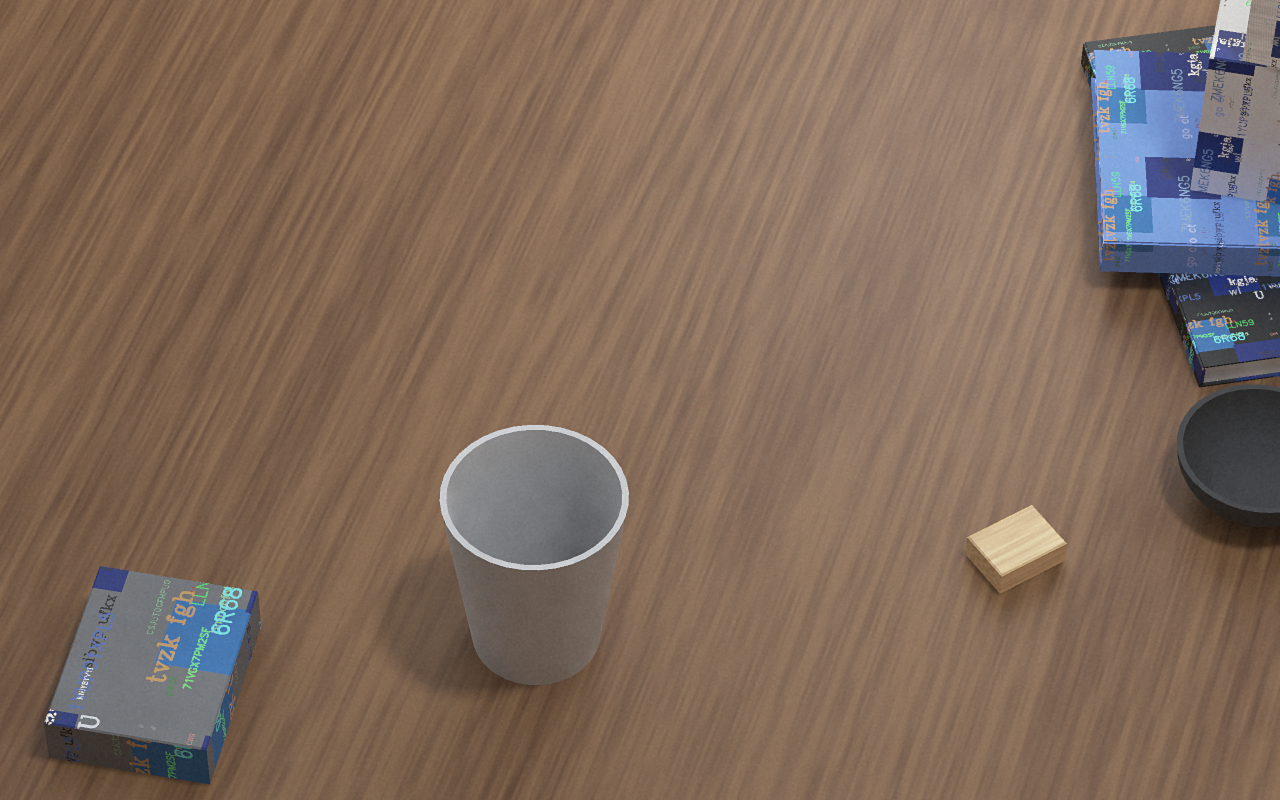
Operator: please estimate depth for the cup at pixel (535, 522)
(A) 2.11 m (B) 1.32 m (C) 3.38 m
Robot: A
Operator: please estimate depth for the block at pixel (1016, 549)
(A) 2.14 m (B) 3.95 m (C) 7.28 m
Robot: A
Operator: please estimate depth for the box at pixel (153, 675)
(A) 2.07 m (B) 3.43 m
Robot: A
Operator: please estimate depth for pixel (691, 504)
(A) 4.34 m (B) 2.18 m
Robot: B
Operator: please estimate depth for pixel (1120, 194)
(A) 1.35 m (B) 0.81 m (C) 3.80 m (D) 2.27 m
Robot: D
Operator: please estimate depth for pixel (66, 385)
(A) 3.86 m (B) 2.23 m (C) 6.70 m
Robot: B
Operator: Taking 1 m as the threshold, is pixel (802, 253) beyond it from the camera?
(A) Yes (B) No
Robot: A
